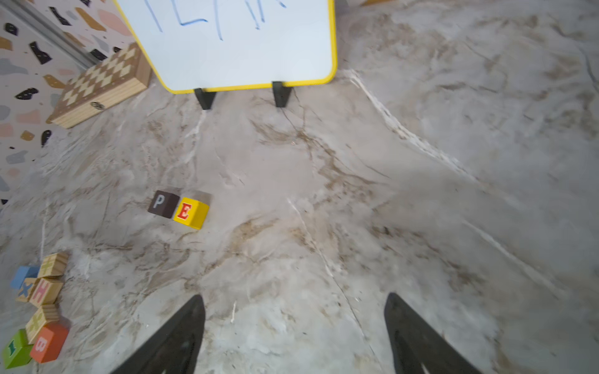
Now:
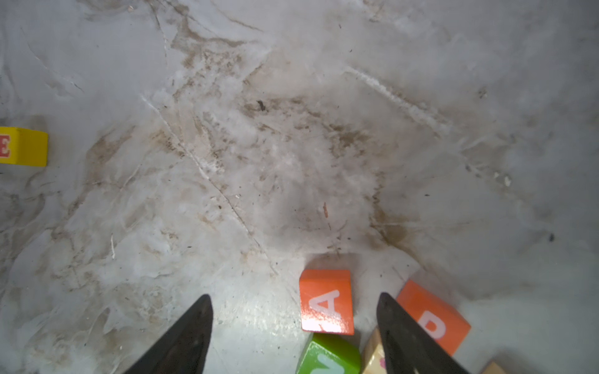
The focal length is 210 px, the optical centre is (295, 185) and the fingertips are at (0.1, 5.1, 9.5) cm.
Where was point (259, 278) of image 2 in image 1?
out of view
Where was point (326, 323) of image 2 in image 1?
out of view
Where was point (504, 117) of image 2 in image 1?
out of view
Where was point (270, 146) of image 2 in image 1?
[391, 264]
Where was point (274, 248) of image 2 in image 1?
[388, 361]
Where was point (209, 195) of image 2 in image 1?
[331, 291]
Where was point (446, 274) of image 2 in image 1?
out of view
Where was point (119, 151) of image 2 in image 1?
[260, 234]
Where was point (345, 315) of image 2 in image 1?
out of view
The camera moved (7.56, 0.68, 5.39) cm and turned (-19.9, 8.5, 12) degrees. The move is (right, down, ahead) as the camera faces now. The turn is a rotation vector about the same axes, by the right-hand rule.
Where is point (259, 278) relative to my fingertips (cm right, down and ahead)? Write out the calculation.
Same point in image 1: out of view, so can't triangulate
Estimated depth: about 14.4 cm
Right of the camera: about -2.5 cm
Down from the camera: about 5.9 cm
Offset = (right, down, depth) - fingertips = (-2.5, 5.9, 14.4) - (0.1, 5.1, 9.5) = (-2.6, 0.8, 4.9) cm
Between the fingers? no
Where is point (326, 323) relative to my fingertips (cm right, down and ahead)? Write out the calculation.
Same point in image 1: out of view, so can't triangulate
Estimated depth: about 12.0 cm
Right of the camera: about 1.8 cm
Down from the camera: about 7.4 cm
Offset = (right, down, depth) - fingertips = (1.8, 7.4, 12.0) - (0.1, 5.1, 9.5) = (1.7, 2.3, 2.5) cm
Between the fingers? no
